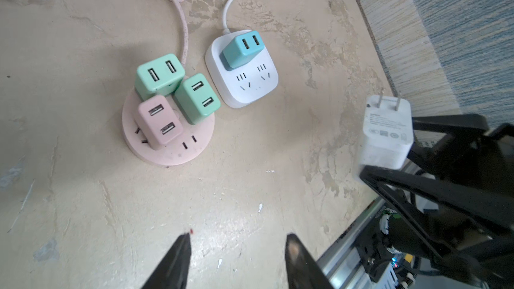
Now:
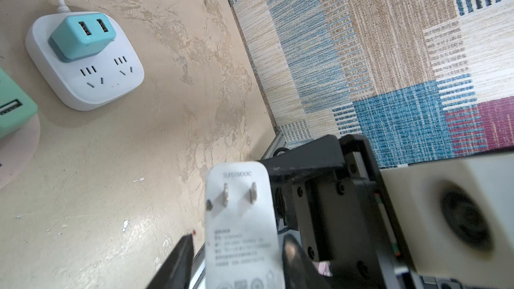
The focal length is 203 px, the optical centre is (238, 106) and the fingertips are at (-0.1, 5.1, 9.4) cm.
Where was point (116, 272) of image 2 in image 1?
[253, 244]
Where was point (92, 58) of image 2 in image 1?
[244, 67]
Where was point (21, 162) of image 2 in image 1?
[205, 141]
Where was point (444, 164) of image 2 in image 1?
out of view
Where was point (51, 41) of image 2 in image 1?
[222, 55]
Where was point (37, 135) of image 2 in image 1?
[213, 123]
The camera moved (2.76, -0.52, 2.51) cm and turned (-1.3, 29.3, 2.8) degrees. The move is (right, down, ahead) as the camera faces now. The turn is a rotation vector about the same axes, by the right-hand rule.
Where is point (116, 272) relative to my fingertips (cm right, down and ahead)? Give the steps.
Match in image 1: (253, 244)
Lens distortion: small
Without the rotation = (253, 244) rotated by (1.3, -29.3, -2.8) degrees = (151, 251)
Parallax in x = 151 - 116 = 35 px
Pixels from centre = 151 - 238 = -87 px
Depth = (focal length * move right - pixels from centre * move ahead) / parallax = (203 * 2.76 - (-87) * 2.51) / 35 = (560.28 - (-218.37)) / 35 = 778.65 / 35 = 22.2 cm
Right of the camera: about -13.4 cm
Down from the camera: about 17.1 cm
Offset = (right, down, depth) - fingertips = (-13.4, 17.1, 22.2) - (-0.1, 5.1, 9.4) = (-13.3, 12.0, 12.8) cm
Between the fingers? no
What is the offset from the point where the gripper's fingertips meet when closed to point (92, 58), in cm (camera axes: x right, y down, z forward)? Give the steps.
Match in image 1: (244, 67)
Lens distortion: small
Without the rotation = (244, 67) rotated by (1.3, -29.3, -2.8) degrees = (129, 59)
Parallax in x = 129 - 92 = 37 px
Pixels from centre = 129 - 238 = -109 px
Depth = (focal length * move right - pixels from centre * move ahead) / parallax = (203 * 2.76 - (-109) * 2.51) / 37 = (560.28 - (-273.59)) / 37 = 833.87 / 37 = 22.5 cm
Right of the camera: about -16.2 cm
Down from the camera: about -5.0 cm
Offset = (right, down, depth) - fingertips = (-16.2, -5.0, 22.5) - (-0.1, 5.1, 9.4) = (-16.1, -10.1, 13.1) cm
Between the fingers? no
